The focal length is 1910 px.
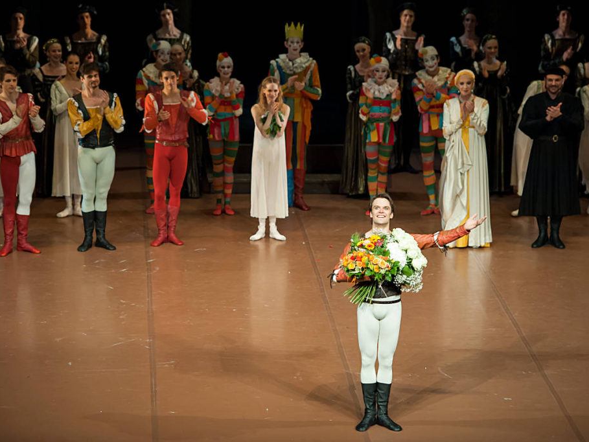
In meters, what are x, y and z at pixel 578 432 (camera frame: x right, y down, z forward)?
(1.45, 1.08, 9.72)

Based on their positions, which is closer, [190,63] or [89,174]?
[89,174]

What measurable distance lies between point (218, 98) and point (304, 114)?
1.33 metres

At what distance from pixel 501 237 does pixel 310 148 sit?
4.57 m

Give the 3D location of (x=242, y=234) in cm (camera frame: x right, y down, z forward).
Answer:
(-46, 12, 1683)

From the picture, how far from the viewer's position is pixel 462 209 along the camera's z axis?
1603cm

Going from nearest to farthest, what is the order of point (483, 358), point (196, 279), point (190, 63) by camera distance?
point (483, 358), point (196, 279), point (190, 63)

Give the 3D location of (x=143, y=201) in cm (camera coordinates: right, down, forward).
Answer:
(-152, -20, 1921)

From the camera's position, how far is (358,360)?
11460 millimetres

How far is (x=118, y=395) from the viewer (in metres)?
10.4

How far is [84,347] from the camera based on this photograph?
11.7 m

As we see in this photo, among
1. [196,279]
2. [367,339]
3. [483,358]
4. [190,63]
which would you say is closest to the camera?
[367,339]

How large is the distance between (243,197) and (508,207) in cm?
271

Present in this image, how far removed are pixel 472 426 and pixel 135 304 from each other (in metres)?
4.06

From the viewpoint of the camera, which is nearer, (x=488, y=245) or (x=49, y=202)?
(x=488, y=245)

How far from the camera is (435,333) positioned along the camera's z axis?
12.3 m

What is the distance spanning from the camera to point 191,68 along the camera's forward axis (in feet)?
60.1

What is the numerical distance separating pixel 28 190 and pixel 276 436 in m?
6.24

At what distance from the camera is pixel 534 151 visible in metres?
15.9

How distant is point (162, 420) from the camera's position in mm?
9877

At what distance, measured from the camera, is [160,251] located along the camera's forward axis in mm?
15761

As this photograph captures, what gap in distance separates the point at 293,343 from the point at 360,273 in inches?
109

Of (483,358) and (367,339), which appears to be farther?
(483,358)
